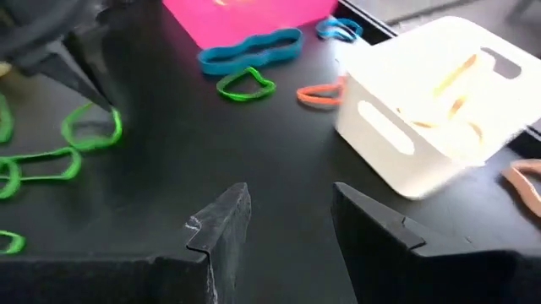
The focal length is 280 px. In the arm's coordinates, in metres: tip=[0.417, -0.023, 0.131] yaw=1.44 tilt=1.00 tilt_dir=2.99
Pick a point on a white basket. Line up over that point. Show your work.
White basket: at (439, 100)
Spot straight below the gripper: (275, 275)
Offset right in the image ~ 0.201 m
Offset up in the image ~ 0.197 m
Image right, in the arm's axes = (cos(yaw), sin(yaw)) = (cos(1.44), sin(1.44)) = (0.130, 0.991)
Image up, in the arm's axes = (-sin(yaw), cos(yaw)) = (-0.991, 0.130)
Move = offset right * image right + offset up * image up = 0.201 * (0.130, 0.991) + 0.197 * (-0.991, 0.130) = (-0.169, 0.225) m
Target = tip + move = (0.417, -0.023) + (-0.169, 0.225) = (0.248, 0.202) m
Length of the move = sqrt((-0.169)**2 + 0.225**2) = 0.281 m
Lined up already (within 0.02 m)? 0.281 >= 0.02, so no
